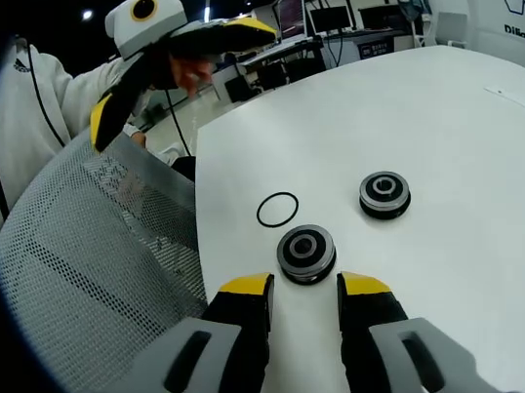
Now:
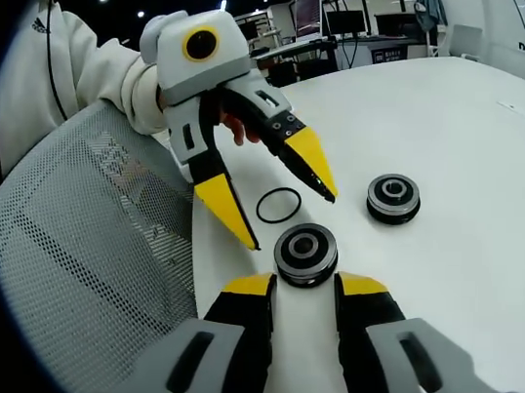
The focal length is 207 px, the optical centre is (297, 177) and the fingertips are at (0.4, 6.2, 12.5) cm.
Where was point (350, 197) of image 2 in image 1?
[344, 196]
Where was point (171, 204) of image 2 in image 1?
[174, 216]
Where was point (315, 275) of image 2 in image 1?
[316, 272]
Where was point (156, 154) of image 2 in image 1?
[155, 168]
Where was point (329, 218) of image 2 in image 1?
[324, 218]
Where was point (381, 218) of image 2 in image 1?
[373, 214]
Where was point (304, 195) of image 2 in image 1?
[301, 198]
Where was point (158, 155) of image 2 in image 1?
[157, 169]
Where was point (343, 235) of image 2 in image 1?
[338, 232]
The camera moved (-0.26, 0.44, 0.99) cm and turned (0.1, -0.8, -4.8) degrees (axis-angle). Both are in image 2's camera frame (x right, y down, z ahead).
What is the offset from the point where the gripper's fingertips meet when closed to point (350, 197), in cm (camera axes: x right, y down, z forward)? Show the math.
In image 1: (344, 196)
Lens distortion: small
Without the rotation = (344, 196) rotated by (-0.1, 0.8, 4.8) degrees = (345, 200)
Disparity in x = 345 − 350 = -5 px, too small to triangulate
Estimated depth ≈ 17.5 cm
Right of the camera ≈ 4.7 cm
Down from the camera ≈ 1.8 cm
Offset = (right, down, depth) − fingertips = (4.7, 1.8, 17.5) − (0.4, 6.2, 12.5) = (4.3, -4.4, 5.0) cm
Between the fingers? no
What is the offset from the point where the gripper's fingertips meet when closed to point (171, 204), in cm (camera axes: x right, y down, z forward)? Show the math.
In image 1: (174, 216)
Lens distortion: too large to triangulate
Estimated depth ≈ 22.3 cm
Right of the camera ≈ -15.8 cm
Down from the camera ≈ 3.4 cm
Offset = (right, down, depth) − fingertips = (-15.8, 3.4, 22.3) − (0.4, 6.2, 12.5) = (-16.2, -2.8, 9.8) cm
Between the fingers? no
